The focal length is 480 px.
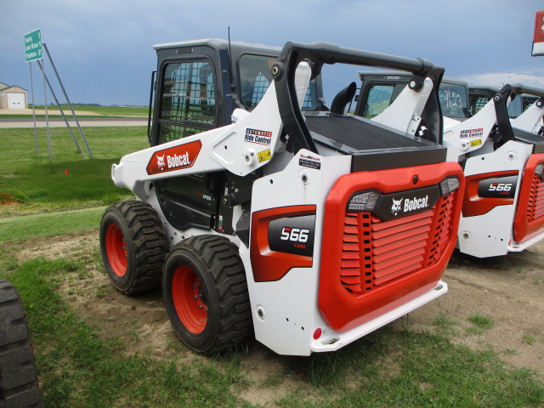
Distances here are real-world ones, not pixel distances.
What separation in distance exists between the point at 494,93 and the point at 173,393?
24.8 feet

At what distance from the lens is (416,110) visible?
3553 millimetres

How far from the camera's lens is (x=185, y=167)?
352cm

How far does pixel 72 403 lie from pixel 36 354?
0.67 metres

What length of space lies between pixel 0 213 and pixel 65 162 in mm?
4705

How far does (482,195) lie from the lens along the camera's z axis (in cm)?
502

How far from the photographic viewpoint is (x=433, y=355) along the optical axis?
10.8ft

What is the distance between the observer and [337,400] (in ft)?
9.09

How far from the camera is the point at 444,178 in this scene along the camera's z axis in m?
3.04

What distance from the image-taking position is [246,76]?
358 cm

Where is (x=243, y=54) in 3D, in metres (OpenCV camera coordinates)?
(-0.21, -1.12, 3.57)

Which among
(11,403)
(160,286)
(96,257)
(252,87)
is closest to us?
(11,403)

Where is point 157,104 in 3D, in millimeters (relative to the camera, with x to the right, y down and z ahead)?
(-1008, -873, 4195)

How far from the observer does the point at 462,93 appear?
7160 mm

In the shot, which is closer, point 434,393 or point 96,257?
point 434,393

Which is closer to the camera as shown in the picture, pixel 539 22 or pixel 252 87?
pixel 252 87

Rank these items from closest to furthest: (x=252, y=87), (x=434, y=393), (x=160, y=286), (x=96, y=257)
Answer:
(x=434, y=393), (x=252, y=87), (x=160, y=286), (x=96, y=257)

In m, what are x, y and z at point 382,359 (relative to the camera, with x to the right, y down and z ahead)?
(0.75, 1.06, 3.23)

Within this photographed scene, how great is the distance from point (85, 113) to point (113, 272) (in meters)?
59.7

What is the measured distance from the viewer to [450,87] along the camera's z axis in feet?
22.8

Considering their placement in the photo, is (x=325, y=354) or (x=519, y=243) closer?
(x=325, y=354)

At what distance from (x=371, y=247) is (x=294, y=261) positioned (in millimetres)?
450

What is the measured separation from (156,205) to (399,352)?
8.00 ft
